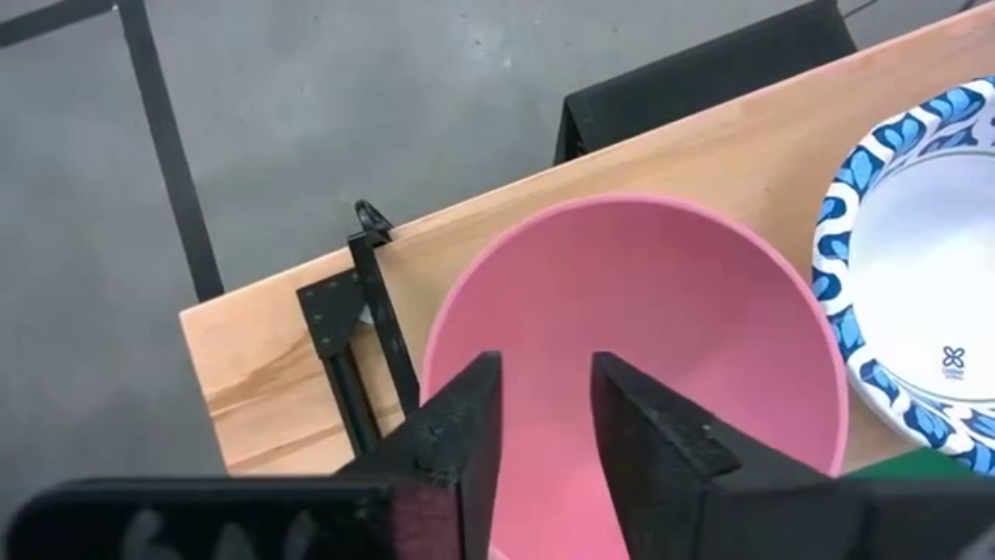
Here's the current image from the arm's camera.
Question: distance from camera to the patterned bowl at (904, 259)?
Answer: 25.8 centimeters

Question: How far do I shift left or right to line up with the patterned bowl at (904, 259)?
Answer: right 19.8 centimeters

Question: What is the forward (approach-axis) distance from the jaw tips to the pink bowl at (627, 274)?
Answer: 11.9 centimeters

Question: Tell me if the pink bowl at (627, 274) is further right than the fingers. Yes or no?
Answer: yes

